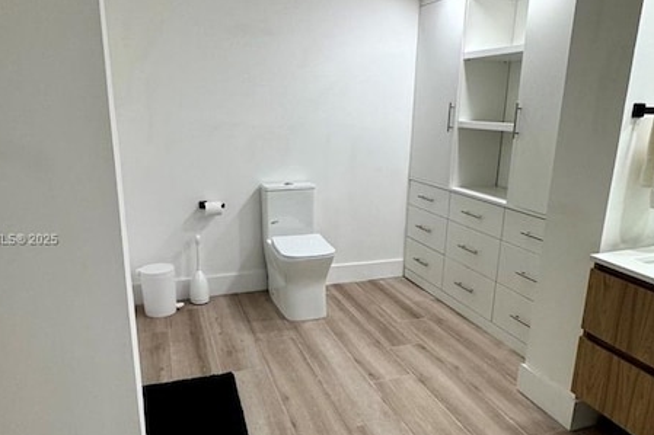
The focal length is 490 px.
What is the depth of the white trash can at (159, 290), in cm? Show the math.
Edges: (157, 263), (157, 318)
Real size ≈ 36.8 cm
Apparent size = 318 - 263 = 55 px
Distance from the camera = focal length · real size / apparent size = 490 · 36.8 / 55 = 327.9 cm
